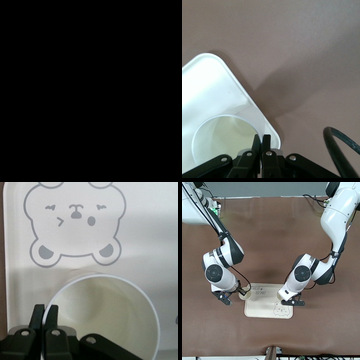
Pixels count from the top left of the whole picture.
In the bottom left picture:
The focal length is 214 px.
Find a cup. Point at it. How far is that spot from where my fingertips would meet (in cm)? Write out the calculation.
Where the fingertips would meet: at (45, 324), depth ≈ 16.4 cm
Cup: at (112, 313), depth ≈ 20.5 cm
Ahead = object depth − fingertip depth = 20.5 − 16.4 = 4.1 cm
Right of the fingertips ≈ 6.2 cm
Down from the fingertips ≈ 0.5 cm
Distance = √(ahead² + right² + down²) = √(4.1² + 6.2² + 0.5²) = 7.4 cm
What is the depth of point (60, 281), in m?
0.22
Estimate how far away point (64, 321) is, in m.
0.21
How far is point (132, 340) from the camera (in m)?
0.18
